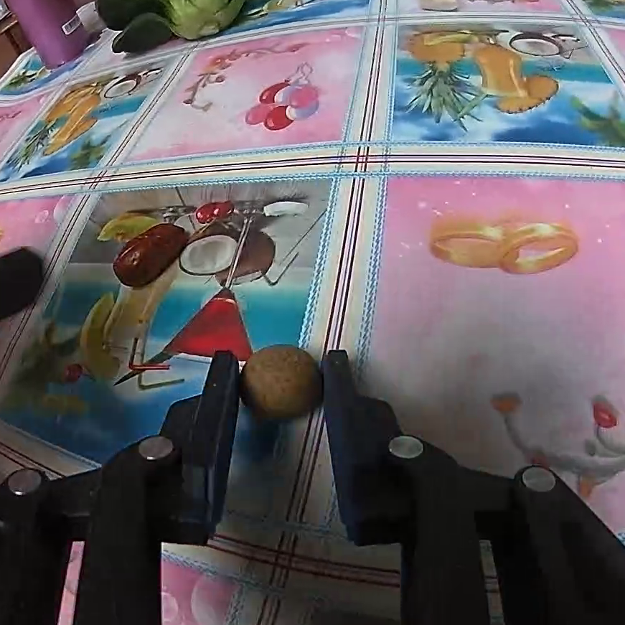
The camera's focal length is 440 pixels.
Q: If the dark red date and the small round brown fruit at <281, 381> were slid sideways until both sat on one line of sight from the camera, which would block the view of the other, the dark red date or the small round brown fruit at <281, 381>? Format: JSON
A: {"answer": "the small round brown fruit"}
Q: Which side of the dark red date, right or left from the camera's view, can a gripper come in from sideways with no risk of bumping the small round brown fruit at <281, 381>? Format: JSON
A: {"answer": "left"}
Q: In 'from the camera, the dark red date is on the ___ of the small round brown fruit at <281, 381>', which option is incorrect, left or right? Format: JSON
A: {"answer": "right"}
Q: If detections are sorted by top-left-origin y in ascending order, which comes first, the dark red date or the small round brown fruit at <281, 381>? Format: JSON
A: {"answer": "the dark red date"}
